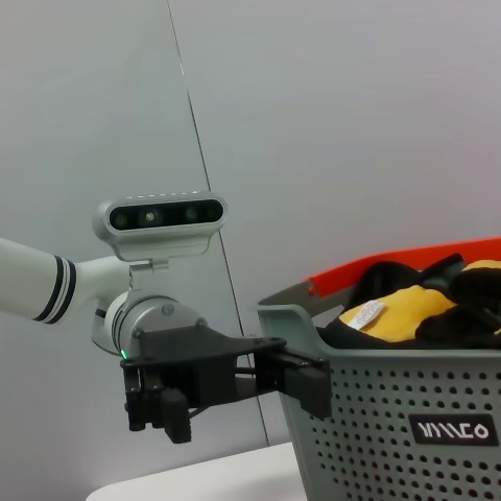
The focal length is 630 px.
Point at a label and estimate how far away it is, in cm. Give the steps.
Position in the image: (431, 428)
Endpoints: (453, 414), (453, 445)
Span in the image = 445 - 414 = 31 px
Physical span ≈ 2.2 cm
Distance = focal length · physical span / span in the image = 630 · 2.2 / 31 = 44.7 cm
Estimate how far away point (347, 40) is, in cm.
72.2
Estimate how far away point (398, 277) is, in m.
0.645
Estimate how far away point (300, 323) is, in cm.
49.3
